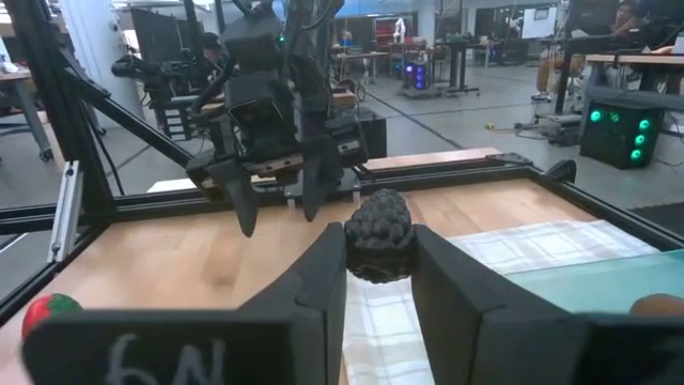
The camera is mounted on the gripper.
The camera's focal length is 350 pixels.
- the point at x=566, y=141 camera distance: 329.8 centimetres
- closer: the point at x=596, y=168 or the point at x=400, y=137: the point at x=596, y=168
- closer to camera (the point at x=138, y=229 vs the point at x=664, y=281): the point at x=664, y=281
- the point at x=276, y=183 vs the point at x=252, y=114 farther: the point at x=276, y=183
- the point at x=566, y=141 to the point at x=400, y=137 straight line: 158.8 centimetres
